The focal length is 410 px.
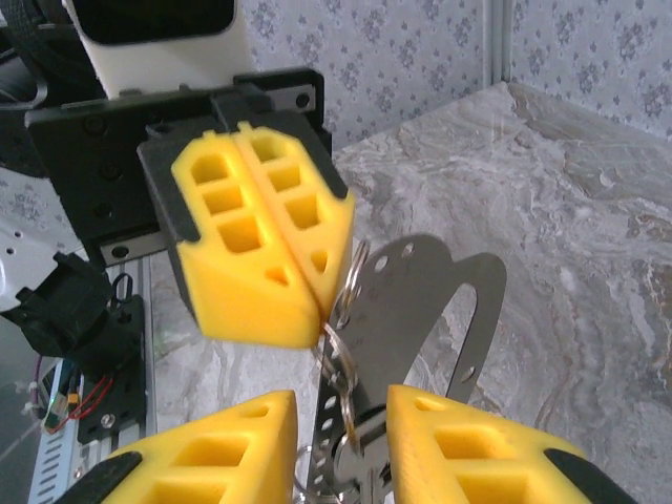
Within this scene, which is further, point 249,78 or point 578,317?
point 578,317

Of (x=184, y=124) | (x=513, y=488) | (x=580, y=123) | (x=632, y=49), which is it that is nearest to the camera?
(x=513, y=488)

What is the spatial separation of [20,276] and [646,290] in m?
0.59

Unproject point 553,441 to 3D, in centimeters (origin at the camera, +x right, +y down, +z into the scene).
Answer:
(3.5, 3.1, 6.5)

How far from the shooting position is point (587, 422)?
32.5 cm

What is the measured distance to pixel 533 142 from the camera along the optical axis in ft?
2.02

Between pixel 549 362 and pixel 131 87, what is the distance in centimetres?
38.2

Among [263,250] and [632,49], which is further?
[632,49]

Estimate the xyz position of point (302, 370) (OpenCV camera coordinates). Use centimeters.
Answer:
(-3.6, 12.2, 42.6)

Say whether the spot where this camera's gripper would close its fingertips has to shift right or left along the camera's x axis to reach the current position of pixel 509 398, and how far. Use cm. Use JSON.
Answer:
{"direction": "right", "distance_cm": 14.9}

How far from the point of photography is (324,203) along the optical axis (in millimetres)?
115

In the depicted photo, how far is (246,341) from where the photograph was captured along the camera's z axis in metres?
0.11

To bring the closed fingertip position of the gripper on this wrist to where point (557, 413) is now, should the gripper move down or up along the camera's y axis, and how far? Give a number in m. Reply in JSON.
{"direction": "down", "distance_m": 0.097}

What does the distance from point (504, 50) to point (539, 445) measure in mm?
878

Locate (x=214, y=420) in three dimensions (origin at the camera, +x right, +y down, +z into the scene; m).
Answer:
(-0.023, 0.031, 0.076)

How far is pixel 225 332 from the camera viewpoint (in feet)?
0.36

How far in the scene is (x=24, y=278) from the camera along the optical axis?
1.239 feet

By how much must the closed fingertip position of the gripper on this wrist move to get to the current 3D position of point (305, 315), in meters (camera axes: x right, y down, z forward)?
(-0.009, -0.020, 0.005)

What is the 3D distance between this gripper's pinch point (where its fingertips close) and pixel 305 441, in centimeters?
31.0

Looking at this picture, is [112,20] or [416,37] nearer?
[112,20]

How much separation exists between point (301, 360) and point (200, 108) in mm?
341

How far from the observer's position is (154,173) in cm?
10.9

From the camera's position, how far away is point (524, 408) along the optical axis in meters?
0.34

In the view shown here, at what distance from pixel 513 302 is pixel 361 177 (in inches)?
12.77

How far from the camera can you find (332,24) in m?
0.67

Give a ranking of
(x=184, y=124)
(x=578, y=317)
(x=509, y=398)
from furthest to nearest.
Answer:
1. (x=578, y=317)
2. (x=509, y=398)
3. (x=184, y=124)

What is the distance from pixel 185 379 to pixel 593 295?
1.437 feet
